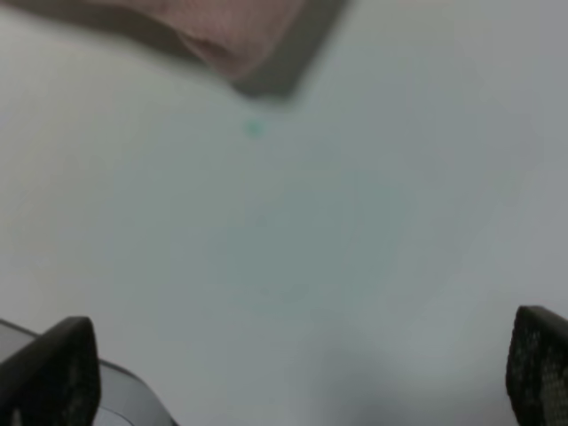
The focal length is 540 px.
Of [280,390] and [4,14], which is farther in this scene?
[280,390]

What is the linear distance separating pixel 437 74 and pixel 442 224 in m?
0.082

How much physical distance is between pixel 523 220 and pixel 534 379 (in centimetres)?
22.4

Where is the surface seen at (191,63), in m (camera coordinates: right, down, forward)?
(-0.050, -0.079, 0.284)

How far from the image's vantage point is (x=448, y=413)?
0.323 metres

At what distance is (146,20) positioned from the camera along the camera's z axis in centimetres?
27.7

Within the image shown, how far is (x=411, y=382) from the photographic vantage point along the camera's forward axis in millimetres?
319

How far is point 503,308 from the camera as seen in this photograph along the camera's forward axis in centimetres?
31.4

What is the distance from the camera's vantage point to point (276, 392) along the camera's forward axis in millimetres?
315

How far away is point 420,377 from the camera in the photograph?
1.048 ft

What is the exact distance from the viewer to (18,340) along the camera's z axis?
305 millimetres

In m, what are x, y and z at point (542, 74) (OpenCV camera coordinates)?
(0.139, -0.075, 0.297)

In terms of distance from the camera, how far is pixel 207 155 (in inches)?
11.54

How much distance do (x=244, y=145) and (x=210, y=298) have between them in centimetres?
8.8

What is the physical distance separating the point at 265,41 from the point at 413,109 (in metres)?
0.094

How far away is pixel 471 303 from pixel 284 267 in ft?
0.359

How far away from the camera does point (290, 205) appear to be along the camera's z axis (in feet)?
0.981

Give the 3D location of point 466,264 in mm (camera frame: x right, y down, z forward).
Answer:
(102, 29, 309)

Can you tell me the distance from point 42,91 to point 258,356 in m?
0.185
